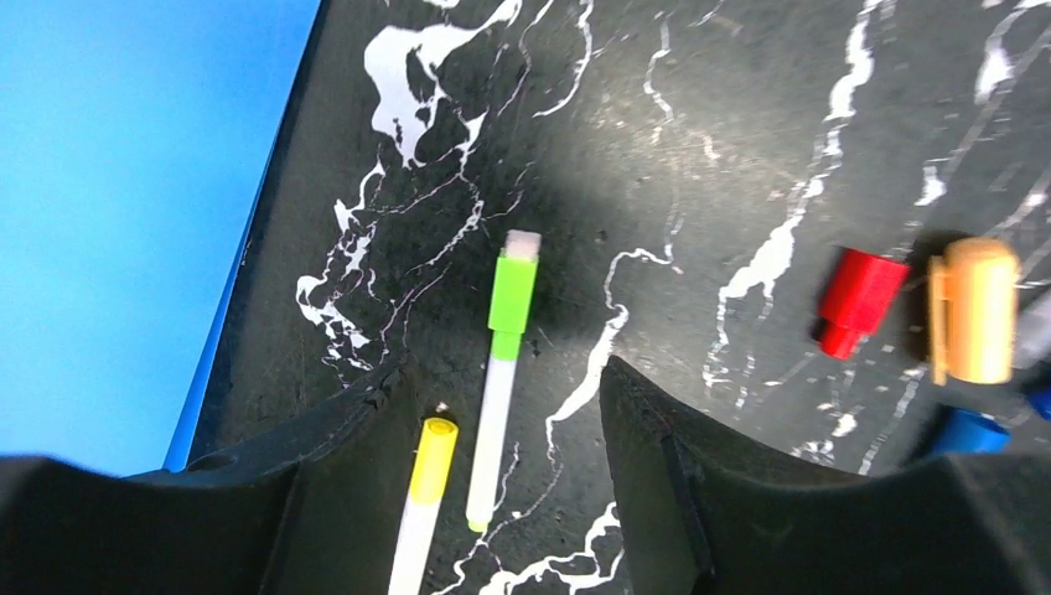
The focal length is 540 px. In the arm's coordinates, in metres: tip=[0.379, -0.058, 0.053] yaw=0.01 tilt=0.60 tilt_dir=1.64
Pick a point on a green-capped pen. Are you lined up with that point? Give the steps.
Green-capped pen: at (502, 360)
Going straight down, the gripper lands at: (511, 337)
Error right in the picture ≈ -0.003 m
Error up in the picture ≈ -0.008 m
Picture right, in the arm's axes = (cos(yaw), sin(yaw)) = (cos(0.01), sin(0.01)) = (1.000, 0.010)
Picture up, in the arm's axes = (-sin(yaw), cos(yaw)) = (-0.010, 1.000)
Move = error right × picture right + error up × picture up = -0.003 × (1.000, 0.010) + (-0.008) × (-0.010, 1.000) = (-0.003, -0.008) m
New position = tip + move = (0.379, -0.058) + (-0.003, -0.008) = (0.376, -0.066) m
Length of the move = √((-0.003)² + (-0.008)²) = 0.009 m
Lined up (within 0.02 m)? 0.009 < 0.02, so yes
